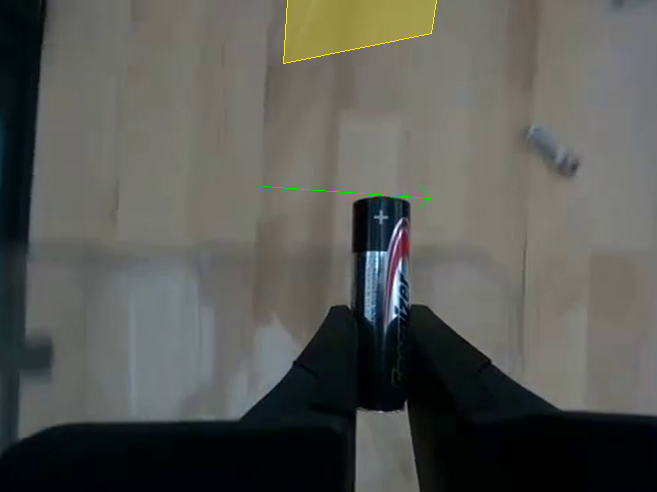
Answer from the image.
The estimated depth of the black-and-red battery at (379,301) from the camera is 94 mm.
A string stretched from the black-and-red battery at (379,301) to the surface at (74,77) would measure 296 mm.
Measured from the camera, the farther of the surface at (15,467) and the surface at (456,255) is the surface at (456,255).
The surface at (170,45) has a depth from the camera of 298 mm.
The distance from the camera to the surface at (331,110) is 302 mm.
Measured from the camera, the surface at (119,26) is 297 mm away.
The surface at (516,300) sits 303 mm from the camera.
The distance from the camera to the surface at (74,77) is 294 mm.
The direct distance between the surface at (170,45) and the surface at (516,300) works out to 290 mm.
